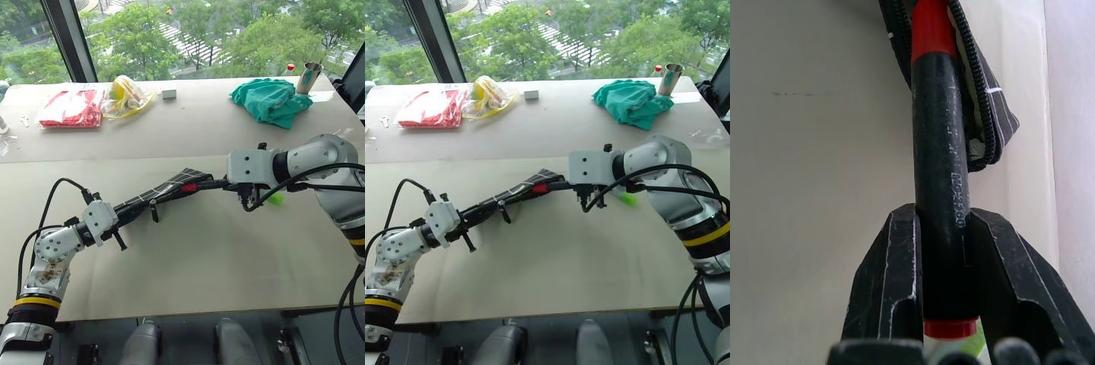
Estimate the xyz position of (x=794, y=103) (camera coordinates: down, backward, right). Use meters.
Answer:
(-0.041, -0.158, -0.062)

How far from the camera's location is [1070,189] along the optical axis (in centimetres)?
26.2

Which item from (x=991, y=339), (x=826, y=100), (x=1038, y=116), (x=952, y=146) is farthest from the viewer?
(x=1038, y=116)

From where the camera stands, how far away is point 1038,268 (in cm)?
6.4

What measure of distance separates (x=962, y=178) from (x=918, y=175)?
0.047 feet

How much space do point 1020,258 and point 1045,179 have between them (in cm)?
20.4

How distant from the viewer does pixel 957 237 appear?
8.6cm

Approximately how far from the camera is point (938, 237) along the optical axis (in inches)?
3.37

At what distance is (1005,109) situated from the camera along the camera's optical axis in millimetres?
135

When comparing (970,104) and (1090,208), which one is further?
(1090,208)

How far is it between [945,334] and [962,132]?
65 mm

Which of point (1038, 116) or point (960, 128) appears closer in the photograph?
point (960, 128)

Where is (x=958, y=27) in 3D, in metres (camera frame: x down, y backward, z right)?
(-0.061, -0.118, 0.018)

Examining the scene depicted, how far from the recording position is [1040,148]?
25.0cm

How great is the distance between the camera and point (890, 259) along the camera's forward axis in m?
0.066

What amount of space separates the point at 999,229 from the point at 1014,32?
230 millimetres

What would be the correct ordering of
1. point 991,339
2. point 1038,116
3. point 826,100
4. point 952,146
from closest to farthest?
point 991,339 < point 952,146 < point 826,100 < point 1038,116

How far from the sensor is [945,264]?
0.270 ft

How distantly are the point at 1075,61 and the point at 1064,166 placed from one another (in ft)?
0.352

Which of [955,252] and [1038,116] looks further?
[1038,116]

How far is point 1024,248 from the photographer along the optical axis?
68 millimetres

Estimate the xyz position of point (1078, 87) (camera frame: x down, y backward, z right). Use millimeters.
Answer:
(-91, -282, 159)

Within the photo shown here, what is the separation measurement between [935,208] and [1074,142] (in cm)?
23.5
